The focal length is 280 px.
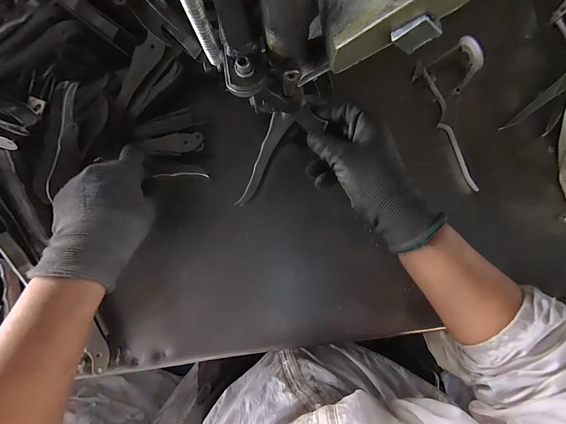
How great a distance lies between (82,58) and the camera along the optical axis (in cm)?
35.6

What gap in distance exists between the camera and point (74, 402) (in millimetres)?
728

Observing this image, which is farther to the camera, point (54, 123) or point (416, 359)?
point (416, 359)

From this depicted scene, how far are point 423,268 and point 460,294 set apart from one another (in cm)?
3.7

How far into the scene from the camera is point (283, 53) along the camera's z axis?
0.652ft

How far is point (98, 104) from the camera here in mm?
341

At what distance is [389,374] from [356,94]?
1.170ft

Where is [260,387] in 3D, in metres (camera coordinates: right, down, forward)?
(-0.025, 0.205, 0.322)

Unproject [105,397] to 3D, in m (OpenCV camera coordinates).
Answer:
(-0.485, 0.513, 0.788)

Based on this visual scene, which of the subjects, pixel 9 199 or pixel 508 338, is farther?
pixel 9 199

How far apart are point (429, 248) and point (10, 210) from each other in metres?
0.432

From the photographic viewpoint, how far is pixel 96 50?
0.354 m

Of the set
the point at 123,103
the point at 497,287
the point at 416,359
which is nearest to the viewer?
the point at 497,287

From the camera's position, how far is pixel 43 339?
210 mm

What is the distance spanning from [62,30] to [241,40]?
0.844 feet

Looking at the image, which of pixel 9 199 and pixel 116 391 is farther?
pixel 116 391

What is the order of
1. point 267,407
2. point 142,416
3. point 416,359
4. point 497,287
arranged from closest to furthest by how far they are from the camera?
1. point 497,287
2. point 267,407
3. point 416,359
4. point 142,416

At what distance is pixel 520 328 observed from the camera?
8.74 inches

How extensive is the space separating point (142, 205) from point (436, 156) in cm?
34.4

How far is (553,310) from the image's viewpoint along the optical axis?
0.215 meters

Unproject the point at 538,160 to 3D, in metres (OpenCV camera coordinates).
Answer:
(0.334, -0.066, 0.352)

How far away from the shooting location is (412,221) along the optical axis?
242 millimetres

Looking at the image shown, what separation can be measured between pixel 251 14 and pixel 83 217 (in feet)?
0.660
